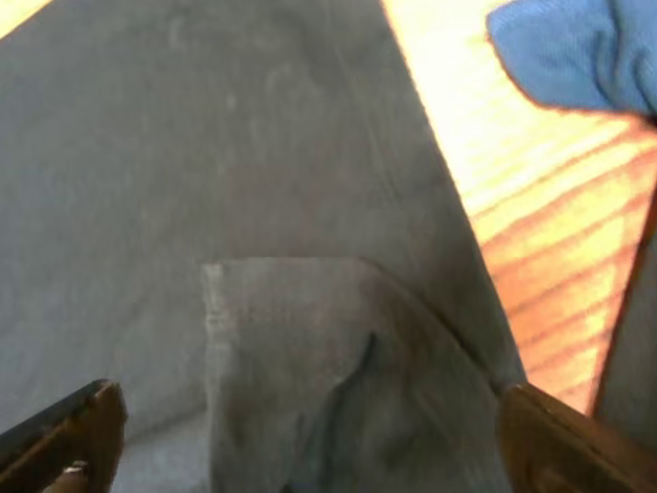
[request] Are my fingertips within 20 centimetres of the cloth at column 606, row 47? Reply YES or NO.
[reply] YES.
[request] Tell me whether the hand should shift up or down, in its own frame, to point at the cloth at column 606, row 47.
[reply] Up.
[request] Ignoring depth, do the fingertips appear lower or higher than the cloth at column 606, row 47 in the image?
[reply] Lower.
